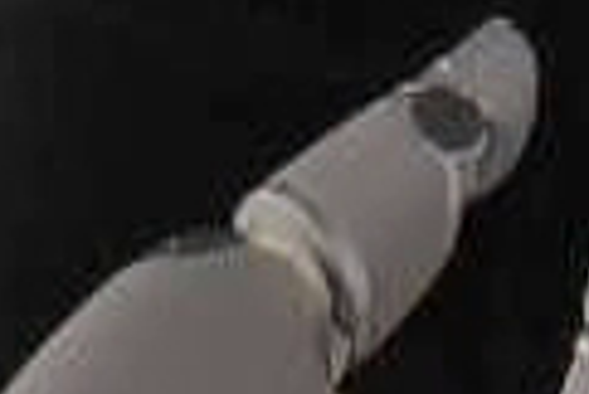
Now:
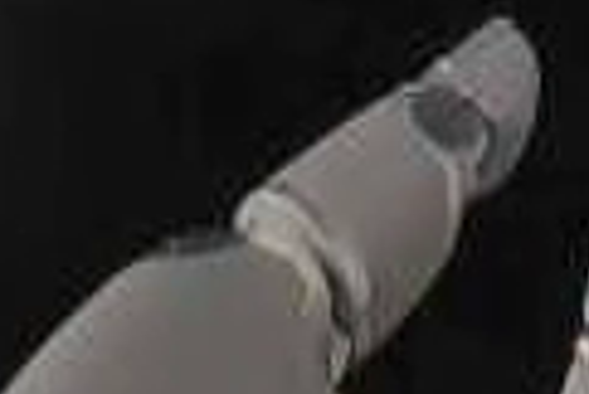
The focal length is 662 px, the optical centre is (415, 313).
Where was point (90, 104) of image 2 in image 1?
[147, 136]
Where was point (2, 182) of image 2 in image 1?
[57, 214]
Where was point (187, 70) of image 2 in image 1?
[247, 103]
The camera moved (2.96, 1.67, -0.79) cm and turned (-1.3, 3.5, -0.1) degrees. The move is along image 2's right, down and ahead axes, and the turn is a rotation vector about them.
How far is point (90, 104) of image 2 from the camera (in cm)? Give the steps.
Match in image 1: (147, 136)
Lens distortion: too large to triangulate
Depth by eye: about 81.9 cm
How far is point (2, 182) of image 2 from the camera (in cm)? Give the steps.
Match in image 1: (57, 214)
Lens distortion: too large to triangulate
Depth by eye: about 83.0 cm
